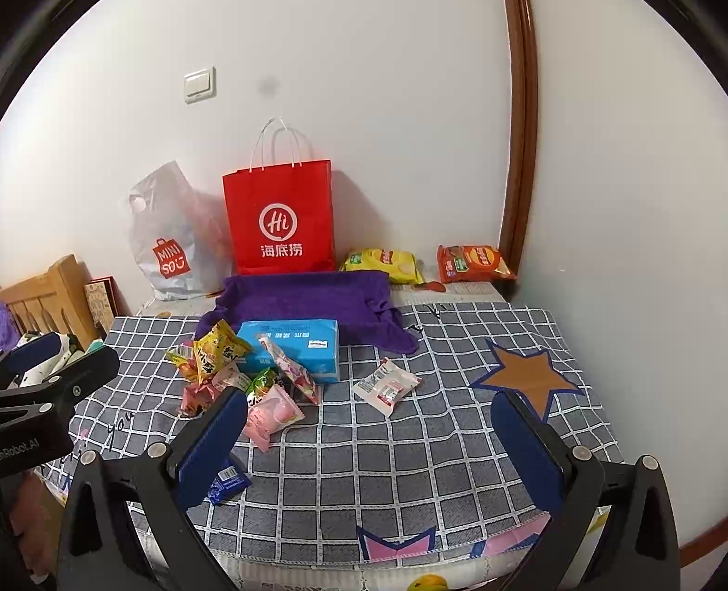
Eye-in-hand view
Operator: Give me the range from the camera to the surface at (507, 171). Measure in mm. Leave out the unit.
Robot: 649
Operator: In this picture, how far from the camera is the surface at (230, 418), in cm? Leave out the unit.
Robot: 8.7
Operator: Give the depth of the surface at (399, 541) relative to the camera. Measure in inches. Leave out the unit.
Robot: 7.9
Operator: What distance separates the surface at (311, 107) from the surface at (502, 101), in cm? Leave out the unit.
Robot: 47.9
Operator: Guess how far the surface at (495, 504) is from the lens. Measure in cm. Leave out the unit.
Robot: 21.9
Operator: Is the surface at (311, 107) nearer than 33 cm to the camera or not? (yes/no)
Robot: No.
